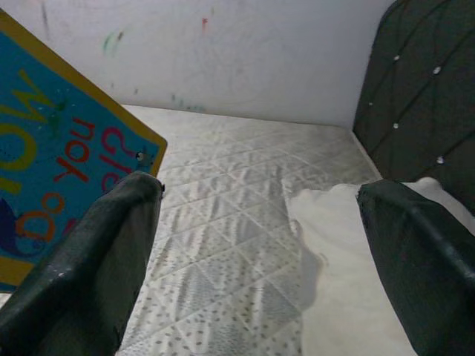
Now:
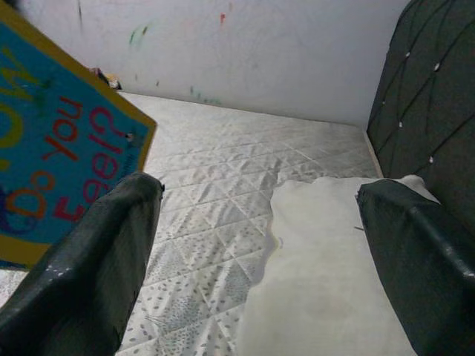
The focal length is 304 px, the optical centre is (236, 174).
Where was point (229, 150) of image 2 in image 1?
[227, 160]
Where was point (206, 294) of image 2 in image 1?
[247, 321]
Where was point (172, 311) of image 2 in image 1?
[217, 345]
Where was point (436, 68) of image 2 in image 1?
[436, 72]
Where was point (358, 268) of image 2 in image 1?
hidden
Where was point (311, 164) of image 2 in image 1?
[311, 168]
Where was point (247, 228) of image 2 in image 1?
[268, 242]
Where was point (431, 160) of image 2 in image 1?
[440, 161]
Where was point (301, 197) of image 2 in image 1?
[328, 208]
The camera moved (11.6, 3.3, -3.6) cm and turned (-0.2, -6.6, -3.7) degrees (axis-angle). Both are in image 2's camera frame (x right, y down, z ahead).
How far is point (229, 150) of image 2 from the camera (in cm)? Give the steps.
Match in image 1: (227, 160)
Lens distortion: small
Corrected for the turn = (227, 160) rotated by (0.2, 6.6, 3.7) degrees = (263, 159)
Parallax in x = 263 - 229 = 34 px
Pixels from centre = 263 - 236 = 27 px
Depth = (focal length × move right - pixels from centre × move ahead) / parallax = (304 × 11.6 - 27 × (-3.6)) / 34 = (3526.4 - (-97.2)) / 34 = 3623.6 / 34 = 106.6 cm
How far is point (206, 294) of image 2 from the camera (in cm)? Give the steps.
Match in image 1: (247, 321)
Lens distortion: small
Corrected for the turn = (247, 321) rotated by (0.2, 6.6, 3.7) degrees = (273, 323)
Parallax in x = 273 - 206 = 67 px
Pixels from centre = 273 - 236 = 37 px
Depth = (focal length × move right - pixels from centre × move ahead) / parallax = (304 × 11.6 - 37 × (-3.6)) / 67 = (3526.4 - (-133.2)) / 67 = 3659.6 / 67 = 54.6 cm
